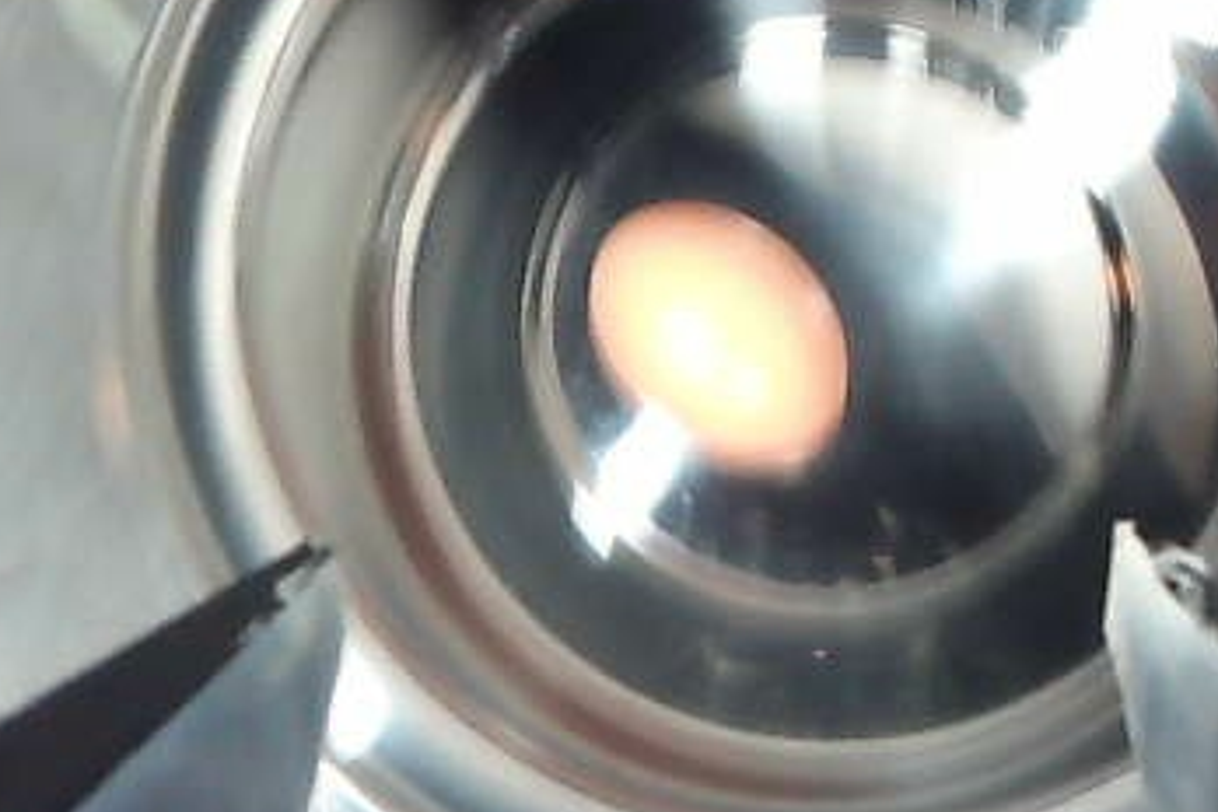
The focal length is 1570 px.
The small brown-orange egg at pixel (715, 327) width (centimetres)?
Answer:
Maybe 6.5 centimetres.
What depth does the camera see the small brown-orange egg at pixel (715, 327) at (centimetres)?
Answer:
The camera is 34.6 centimetres from the small brown-orange egg at pixel (715, 327).
